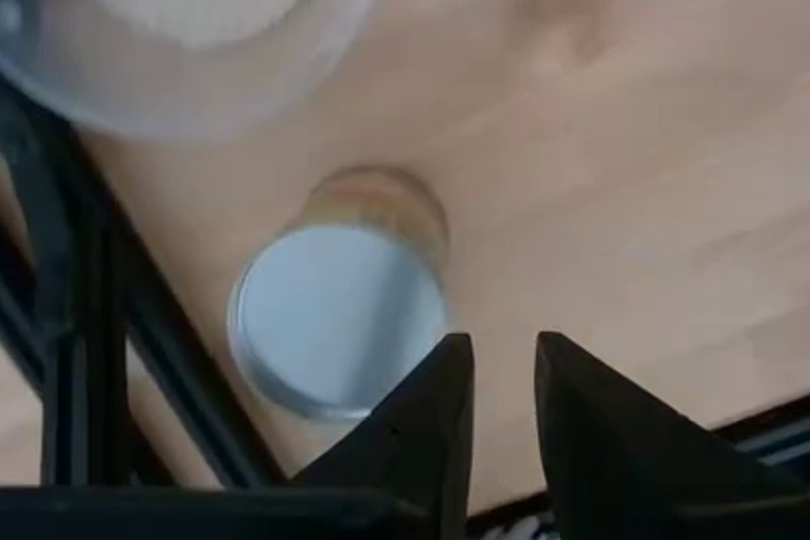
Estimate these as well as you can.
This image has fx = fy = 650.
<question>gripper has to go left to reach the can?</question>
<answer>yes</answer>
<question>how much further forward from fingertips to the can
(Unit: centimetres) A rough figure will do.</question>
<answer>8cm</answer>
